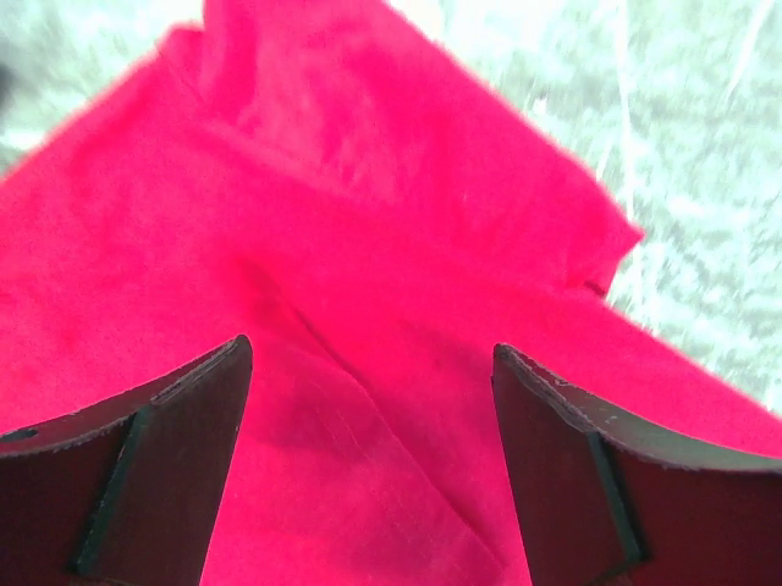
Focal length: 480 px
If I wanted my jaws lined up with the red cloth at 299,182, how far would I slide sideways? Left 31 mm
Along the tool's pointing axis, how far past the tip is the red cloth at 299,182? ~76 mm
